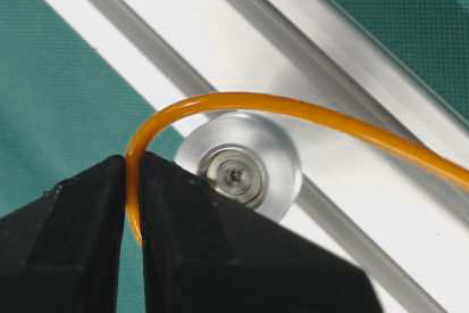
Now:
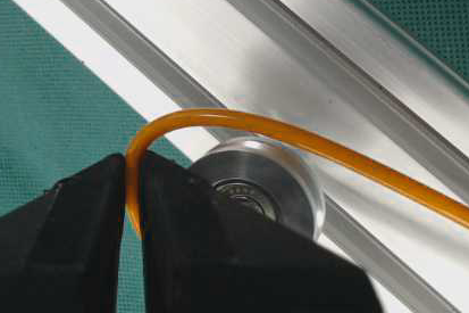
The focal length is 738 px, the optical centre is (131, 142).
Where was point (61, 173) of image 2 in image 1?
[65, 155]
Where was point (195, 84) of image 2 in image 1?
[194, 73]
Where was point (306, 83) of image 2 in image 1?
[290, 74]
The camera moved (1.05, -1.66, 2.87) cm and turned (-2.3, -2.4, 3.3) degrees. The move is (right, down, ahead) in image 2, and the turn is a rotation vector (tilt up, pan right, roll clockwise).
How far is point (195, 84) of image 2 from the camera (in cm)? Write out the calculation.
Same point in image 1: (194, 73)
Lens distortion: small
With the camera's turn undone = (194, 73) rotated by (2.3, 2.4, -3.3) degrees = (221, 38)
Disparity in y = 38 - 84 = -46 px
Pixels from centre = 38 - 142 = -104 px
Depth = (focal length * move down - pixels from centre * move ahead) / disparity = (738 * (-1.66) - (-104) * 2.87) / (-46) = (-1225.08 - (-298.48)) / (-46) = -926.6 / (-46) = 20.1 cm
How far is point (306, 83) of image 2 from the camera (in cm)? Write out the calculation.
Same point in image 1: (290, 74)
Lens distortion: small
With the camera's turn undone = (290, 74) rotated by (2.3, 2.4, -3.3) degrees = (318, 33)
Disparity in y = 33 - 83 = -50 px
Pixels from centre = 33 - 142 = -109 px
Depth = (focal length * move down - pixels from centre * move ahead) / disparity = (738 * (-1.66) - (-109) * 2.87) / (-50) = (-1225.08 - (-312.83)) / (-50) = -912.25 / (-50) = 18.2 cm
